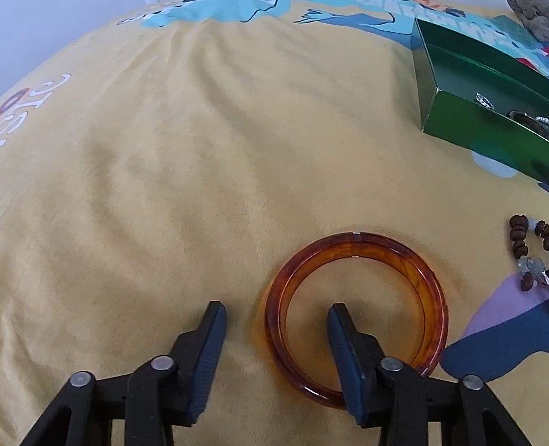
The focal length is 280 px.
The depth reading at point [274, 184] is 140 millimetres.
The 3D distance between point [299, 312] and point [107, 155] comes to 157 millimetres.
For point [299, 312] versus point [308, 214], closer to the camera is point [299, 312].
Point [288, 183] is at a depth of 141 millimetres.
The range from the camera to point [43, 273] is 112 millimetres.
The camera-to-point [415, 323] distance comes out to 100 millimetres.
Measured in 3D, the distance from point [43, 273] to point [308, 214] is 143 millimetres.
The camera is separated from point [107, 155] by 163 millimetres.
